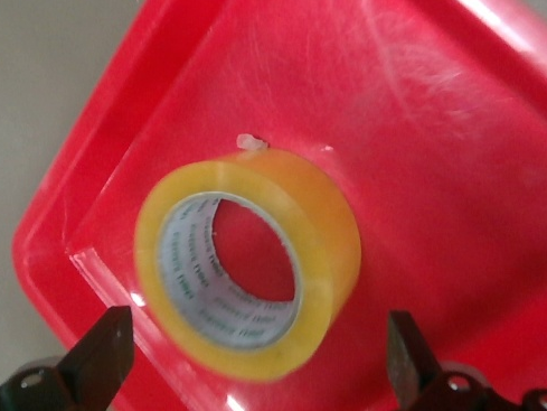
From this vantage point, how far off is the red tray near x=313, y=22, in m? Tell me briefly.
Relative to the camera, the red tray near x=313, y=22 sits at a depth of 0.220 m.
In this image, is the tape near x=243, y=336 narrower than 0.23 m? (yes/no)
Yes.
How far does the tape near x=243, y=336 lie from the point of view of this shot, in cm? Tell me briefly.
The camera sees the tape near x=243, y=336 at a depth of 22.7 cm.
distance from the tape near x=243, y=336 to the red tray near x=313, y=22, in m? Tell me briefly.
Going straight from the tape near x=243, y=336 to the red tray near x=313, y=22 covers 0.166 m.
